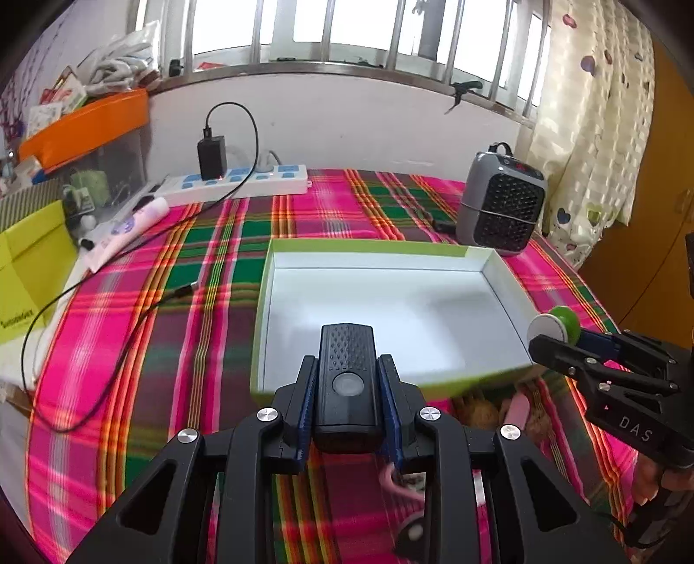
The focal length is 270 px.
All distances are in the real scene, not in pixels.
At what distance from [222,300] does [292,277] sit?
0.07 metres

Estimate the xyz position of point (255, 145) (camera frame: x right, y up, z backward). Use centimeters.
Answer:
(-18.6, 30.6, -46.2)

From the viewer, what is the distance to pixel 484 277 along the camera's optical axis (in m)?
0.28

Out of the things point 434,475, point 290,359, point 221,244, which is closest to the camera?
point 434,475

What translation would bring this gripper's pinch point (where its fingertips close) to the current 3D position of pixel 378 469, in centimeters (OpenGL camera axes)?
(2.0, -7.3, -0.8)

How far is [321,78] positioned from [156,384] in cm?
54.8

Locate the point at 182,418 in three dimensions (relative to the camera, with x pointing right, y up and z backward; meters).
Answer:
(-0.112, -0.084, -0.143)

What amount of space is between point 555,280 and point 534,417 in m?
0.27

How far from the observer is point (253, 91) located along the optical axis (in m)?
0.38

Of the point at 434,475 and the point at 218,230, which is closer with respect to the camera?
the point at 434,475

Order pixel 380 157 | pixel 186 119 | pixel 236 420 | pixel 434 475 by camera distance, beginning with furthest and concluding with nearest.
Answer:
1. pixel 380 157
2. pixel 186 119
3. pixel 236 420
4. pixel 434 475

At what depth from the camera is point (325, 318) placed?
0.22 m

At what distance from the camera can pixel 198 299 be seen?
0.22m

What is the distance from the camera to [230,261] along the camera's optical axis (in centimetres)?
25.6

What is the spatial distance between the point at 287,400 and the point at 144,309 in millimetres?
206

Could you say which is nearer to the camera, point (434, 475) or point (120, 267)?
point (434, 475)

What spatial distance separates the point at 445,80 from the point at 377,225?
438 millimetres

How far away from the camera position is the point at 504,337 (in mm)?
223

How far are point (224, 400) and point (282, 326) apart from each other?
7.4 cm

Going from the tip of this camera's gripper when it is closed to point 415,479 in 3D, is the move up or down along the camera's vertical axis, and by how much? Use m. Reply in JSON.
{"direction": "down", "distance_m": 0.072}

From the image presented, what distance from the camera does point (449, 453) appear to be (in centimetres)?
5.7

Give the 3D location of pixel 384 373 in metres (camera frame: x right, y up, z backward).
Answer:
(0.016, -0.032, -0.105)

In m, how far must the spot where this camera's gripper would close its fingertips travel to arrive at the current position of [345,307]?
0.10

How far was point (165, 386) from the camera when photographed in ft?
0.51

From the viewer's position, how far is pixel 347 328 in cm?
12.5

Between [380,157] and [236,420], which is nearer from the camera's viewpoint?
[236,420]

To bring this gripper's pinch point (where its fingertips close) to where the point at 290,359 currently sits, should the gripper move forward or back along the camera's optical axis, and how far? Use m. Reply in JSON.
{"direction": "forward", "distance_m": 0.056}
